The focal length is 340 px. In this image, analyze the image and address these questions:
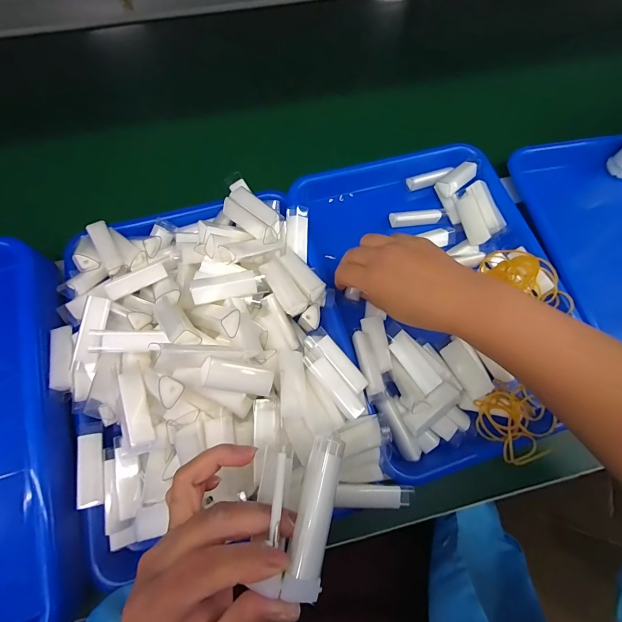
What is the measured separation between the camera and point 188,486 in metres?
0.193

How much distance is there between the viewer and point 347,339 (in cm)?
32.5

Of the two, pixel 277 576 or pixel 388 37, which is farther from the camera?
pixel 388 37

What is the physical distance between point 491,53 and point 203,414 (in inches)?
30.77

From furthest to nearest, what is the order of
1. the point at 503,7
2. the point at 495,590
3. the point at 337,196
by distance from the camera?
1. the point at 503,7
2. the point at 337,196
3. the point at 495,590

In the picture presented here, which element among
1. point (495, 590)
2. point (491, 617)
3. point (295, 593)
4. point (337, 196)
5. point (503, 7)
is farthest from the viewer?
point (503, 7)

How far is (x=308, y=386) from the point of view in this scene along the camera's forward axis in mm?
286

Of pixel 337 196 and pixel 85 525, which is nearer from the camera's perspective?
pixel 85 525

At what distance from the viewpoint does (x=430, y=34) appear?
626 mm

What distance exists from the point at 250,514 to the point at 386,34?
779 millimetres

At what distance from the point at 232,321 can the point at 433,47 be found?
687 millimetres

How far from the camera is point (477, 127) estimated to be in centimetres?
68.2

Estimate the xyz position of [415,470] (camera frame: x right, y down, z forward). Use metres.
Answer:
(0.091, 0.139, 0.295)

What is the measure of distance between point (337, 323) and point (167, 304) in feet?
0.510

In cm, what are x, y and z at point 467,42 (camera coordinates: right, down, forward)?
(28.8, -49.5, 62.4)

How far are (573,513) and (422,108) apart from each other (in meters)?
0.825

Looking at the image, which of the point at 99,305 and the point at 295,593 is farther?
the point at 99,305

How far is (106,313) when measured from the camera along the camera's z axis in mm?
293

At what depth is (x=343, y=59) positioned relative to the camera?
2.115 feet

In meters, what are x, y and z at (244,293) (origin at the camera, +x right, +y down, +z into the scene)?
(-0.059, -0.016, 0.304)

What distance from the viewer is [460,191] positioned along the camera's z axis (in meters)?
0.400

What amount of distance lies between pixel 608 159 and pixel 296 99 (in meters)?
0.519

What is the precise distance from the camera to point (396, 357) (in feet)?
1.056
